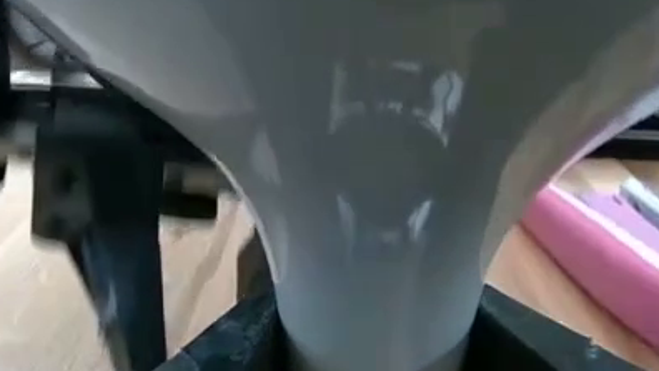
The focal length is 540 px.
<question>What depth does the camera see point (238, 133) at? Roughly is fine.</question>
<answer>0.07 m</answer>
<question>Pick the farther one: point (288, 336) or point (208, 245).</question>
<answer>point (208, 245)</answer>
<question>Point (120, 257) vs point (72, 318): is the first one nearer the camera?</question>
<answer>yes</answer>
<question>ok so point (14, 192) and point (601, 235), which one is further away from the camera in this shot</question>
<answer>point (14, 192)</answer>
<question>Give the 3D distance separating point (601, 235) and point (238, 133). Roughly is fine.</question>
<answer>0.26 m</answer>
